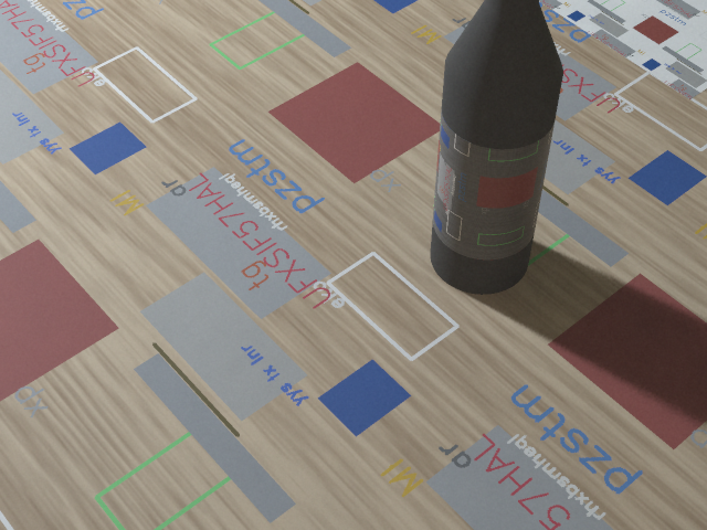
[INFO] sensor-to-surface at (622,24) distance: 104 cm.
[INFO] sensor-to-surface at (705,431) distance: 76 cm.
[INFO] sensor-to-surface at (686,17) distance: 105 cm.
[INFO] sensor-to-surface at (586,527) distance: 71 cm.
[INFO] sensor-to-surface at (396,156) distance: 93 cm.
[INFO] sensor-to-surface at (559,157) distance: 93 cm.
